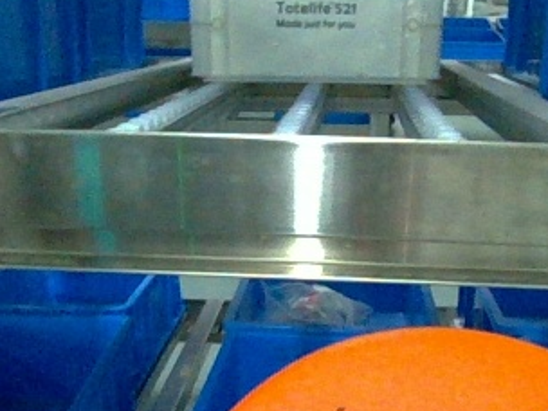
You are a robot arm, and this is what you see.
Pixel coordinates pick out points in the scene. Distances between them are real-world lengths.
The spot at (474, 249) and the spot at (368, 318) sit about 98.4 centimetres from each other.
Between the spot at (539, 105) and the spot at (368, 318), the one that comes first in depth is the spot at (539, 105).
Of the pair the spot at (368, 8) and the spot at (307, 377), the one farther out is the spot at (368, 8).
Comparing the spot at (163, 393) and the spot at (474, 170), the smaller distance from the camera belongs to the spot at (474, 170).
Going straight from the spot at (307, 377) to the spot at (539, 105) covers 67.1 centimetres.
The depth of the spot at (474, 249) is 49.4 centimetres.
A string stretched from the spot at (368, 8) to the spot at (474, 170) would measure 68.5 centimetres.
